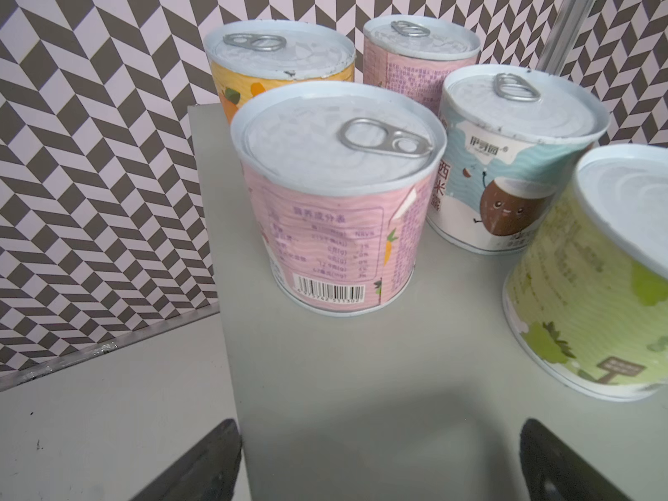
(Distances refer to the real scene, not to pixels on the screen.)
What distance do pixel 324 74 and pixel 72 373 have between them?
57.8 centimetres

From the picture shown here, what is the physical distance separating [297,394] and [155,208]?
1.320 feet

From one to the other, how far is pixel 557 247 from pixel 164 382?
0.539m

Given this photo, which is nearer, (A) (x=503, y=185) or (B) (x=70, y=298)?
(A) (x=503, y=185)

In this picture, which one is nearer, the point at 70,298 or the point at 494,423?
the point at 494,423

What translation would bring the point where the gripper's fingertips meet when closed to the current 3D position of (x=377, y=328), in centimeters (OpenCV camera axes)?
(0.8, -2.5, 3.4)

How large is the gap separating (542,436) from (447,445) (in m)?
0.033

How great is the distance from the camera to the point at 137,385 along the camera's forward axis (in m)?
0.460

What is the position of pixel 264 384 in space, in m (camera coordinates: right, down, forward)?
(-0.026, 0.049, 0.109)

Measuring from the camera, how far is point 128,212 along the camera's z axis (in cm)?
41.6

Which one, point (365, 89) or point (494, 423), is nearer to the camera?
point (494, 423)

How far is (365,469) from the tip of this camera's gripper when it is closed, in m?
0.012

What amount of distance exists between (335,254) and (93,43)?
13.72 inches

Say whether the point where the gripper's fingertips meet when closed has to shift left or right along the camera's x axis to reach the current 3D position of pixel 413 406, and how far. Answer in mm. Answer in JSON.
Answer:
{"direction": "right", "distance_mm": 18}

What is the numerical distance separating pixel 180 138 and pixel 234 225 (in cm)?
27.4

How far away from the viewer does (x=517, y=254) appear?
150 millimetres

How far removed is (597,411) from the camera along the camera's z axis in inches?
3.66

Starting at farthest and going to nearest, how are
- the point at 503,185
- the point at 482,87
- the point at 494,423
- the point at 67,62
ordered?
the point at 67,62
the point at 482,87
the point at 503,185
the point at 494,423

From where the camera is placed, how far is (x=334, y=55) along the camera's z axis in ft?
0.531

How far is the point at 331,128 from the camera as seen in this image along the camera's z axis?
114 mm

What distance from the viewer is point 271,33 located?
179 mm

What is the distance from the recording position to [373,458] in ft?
0.298

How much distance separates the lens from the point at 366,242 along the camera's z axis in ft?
0.329

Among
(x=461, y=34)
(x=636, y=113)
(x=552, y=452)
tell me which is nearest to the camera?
(x=552, y=452)

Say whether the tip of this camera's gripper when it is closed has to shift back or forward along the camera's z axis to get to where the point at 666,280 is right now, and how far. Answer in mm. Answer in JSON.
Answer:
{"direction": "back", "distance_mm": 25}

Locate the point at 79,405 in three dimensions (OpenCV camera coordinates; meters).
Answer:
(-0.364, 0.213, 0.448)

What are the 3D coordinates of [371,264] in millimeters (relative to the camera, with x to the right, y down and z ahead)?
(16, 6, 108)
